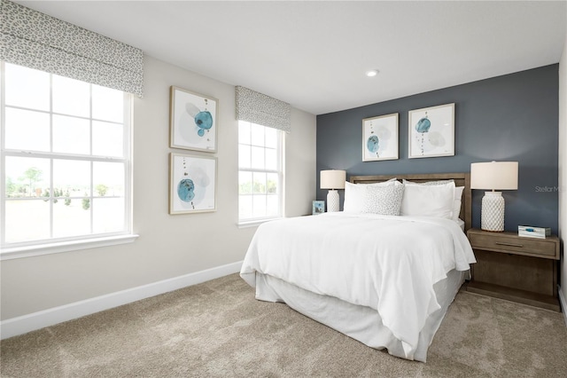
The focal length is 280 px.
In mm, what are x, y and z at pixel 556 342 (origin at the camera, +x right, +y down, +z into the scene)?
(1989, 1112, 2016)

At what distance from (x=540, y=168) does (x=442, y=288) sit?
1.98 m

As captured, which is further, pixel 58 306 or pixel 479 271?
pixel 479 271

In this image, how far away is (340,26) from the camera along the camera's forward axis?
2.31m

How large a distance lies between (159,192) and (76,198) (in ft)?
2.38

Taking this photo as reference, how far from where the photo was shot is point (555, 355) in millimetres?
1859

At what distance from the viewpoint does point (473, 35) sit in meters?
2.42

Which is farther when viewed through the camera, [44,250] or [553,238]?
[553,238]

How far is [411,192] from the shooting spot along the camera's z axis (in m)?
3.46

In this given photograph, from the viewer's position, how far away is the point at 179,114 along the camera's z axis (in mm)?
3119

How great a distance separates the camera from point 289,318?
2.37 m

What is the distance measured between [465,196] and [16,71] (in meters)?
4.71

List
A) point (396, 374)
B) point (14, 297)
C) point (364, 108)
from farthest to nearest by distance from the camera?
point (364, 108)
point (14, 297)
point (396, 374)

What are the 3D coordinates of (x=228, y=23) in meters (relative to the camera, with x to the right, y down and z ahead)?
(-0.46, -1.37, 2.29)

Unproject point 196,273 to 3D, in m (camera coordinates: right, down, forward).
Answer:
(-1.04, 1.01, 3.29)

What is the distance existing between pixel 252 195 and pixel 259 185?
0.20 meters

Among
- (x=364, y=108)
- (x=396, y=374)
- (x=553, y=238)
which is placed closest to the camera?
(x=396, y=374)

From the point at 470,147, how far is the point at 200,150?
338 cm

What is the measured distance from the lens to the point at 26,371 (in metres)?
1.70

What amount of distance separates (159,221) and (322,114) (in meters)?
3.37

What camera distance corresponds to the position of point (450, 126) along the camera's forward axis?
11.9 ft

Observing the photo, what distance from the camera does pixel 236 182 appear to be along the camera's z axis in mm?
3771

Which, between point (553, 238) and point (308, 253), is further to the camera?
point (553, 238)
